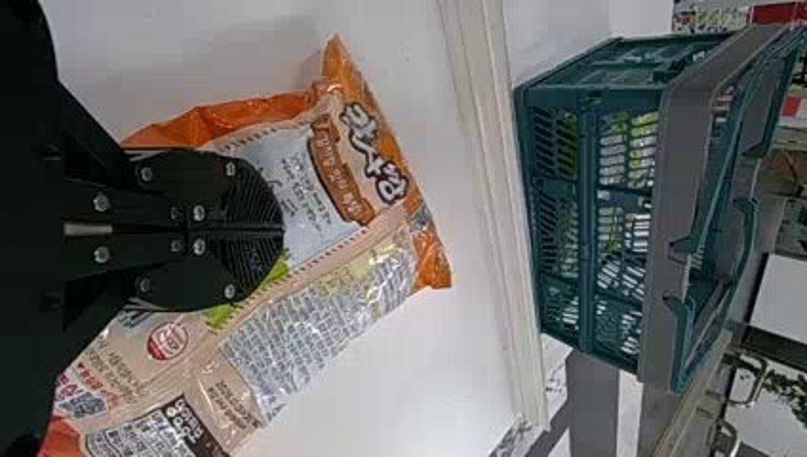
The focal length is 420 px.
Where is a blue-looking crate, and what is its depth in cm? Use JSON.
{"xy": [670, 145], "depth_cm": 28.9}
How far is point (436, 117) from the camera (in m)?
0.317
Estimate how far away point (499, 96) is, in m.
0.301
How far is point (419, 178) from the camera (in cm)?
32.0
